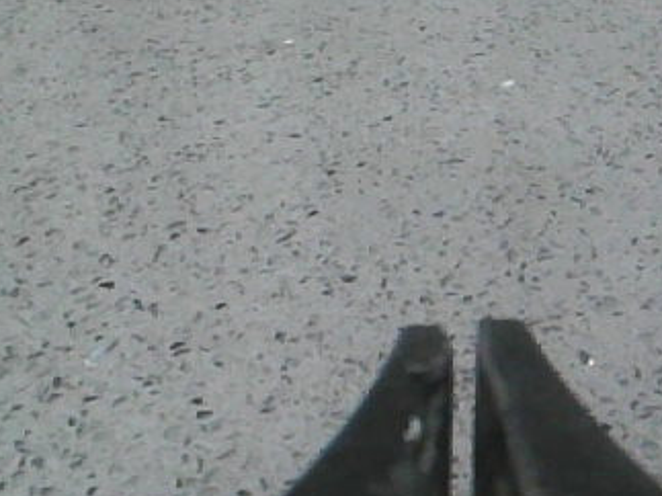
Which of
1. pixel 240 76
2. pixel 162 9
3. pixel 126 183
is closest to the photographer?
pixel 126 183

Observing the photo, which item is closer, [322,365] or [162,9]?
[322,365]

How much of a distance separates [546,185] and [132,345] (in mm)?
92

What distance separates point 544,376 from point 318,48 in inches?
7.43

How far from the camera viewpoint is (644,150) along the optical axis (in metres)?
0.225

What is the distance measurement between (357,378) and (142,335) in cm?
4.1

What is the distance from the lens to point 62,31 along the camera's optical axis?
289 millimetres

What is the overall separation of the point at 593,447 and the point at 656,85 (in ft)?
0.602

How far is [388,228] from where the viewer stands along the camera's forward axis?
211 millimetres

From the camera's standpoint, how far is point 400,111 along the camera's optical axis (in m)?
0.245

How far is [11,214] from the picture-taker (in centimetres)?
22.4

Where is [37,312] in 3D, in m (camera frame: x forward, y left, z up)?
(0.199, 0.054, -0.011)

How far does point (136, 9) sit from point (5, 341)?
134mm

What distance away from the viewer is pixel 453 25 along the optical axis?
279mm

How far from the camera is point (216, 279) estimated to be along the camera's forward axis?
0.664 ft

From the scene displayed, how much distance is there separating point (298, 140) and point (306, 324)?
0.201ft

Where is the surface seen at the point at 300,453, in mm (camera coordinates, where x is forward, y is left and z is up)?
(168, 5, -33)

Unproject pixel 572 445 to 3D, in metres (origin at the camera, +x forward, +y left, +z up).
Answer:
(0.084, -0.020, -0.016)

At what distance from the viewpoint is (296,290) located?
0.652 feet

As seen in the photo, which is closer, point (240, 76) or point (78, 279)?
point (78, 279)

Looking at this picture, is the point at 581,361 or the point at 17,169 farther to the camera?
the point at 17,169

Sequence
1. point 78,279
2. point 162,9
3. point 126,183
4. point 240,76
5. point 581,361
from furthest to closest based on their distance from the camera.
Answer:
1. point 162,9
2. point 240,76
3. point 126,183
4. point 78,279
5. point 581,361

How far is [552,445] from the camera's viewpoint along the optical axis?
3.29 inches
